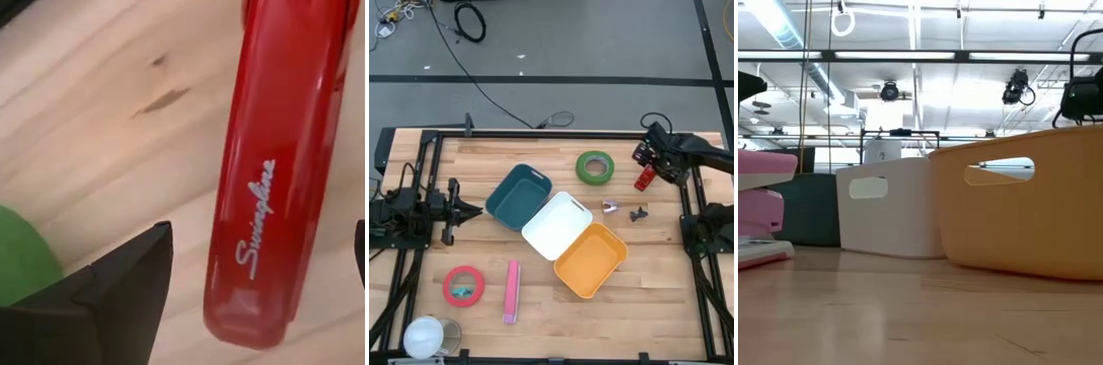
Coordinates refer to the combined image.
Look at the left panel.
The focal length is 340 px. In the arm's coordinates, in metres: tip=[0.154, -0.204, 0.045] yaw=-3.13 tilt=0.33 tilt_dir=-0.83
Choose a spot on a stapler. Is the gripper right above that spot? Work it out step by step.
Stapler: pixel (279, 174)
Where the gripper would land: (266, 235)
Error right in the image ~ 0.004 m
Error up in the image ~ 0.020 m
Image right, in the arm's axes = (cos(yaw), sin(yaw)) = (cos(-3.13), sin(-3.13)) = (-1.000, -0.012)
Image up, in the arm's axes = (-sin(yaw), cos(yaw)) = (0.012, -1.000)
Move = error right * image right + error up * image up = 0.004 * (-1.000, -0.012) + 0.020 * (0.012, -1.000) = (-0.004, -0.020) m
New position = tip + move = (0.154, -0.204) + (-0.004, -0.020) = (0.150, -0.224) m
Distance to move = sqrt((-0.004)**2 + (-0.020)**2) = 0.02040 m
Lined up (within 0.02 m)? 0.02040 >= 0.02, so no
